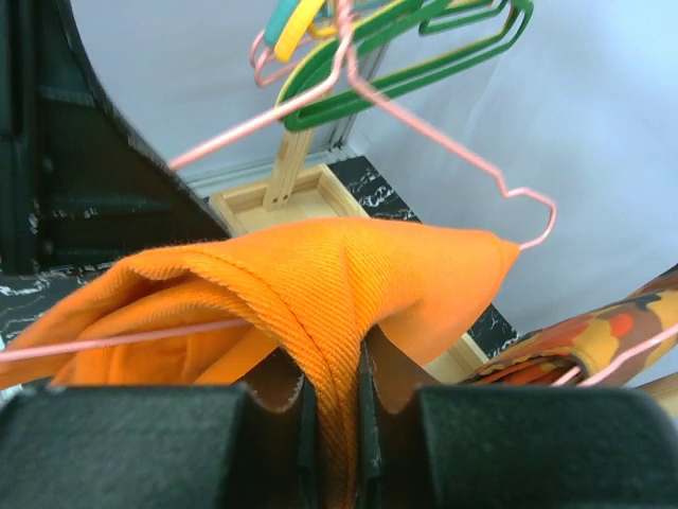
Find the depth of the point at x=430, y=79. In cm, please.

42.9 cm

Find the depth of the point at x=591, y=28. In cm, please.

53.2 cm

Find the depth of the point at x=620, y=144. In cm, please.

55.4 cm

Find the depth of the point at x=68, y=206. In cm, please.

13.8 cm

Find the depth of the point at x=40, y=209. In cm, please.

13.2 cm

